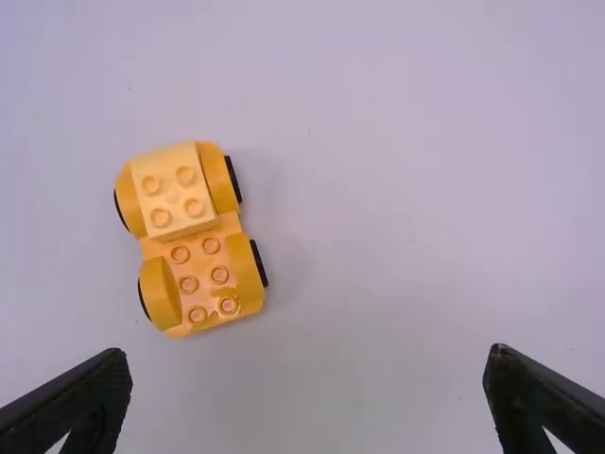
- Assuming the axes x right, y down, z forward, what is the location of the black wheel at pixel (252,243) in cm relative to the camera?
= [-2.6, 0.6, 18.9]
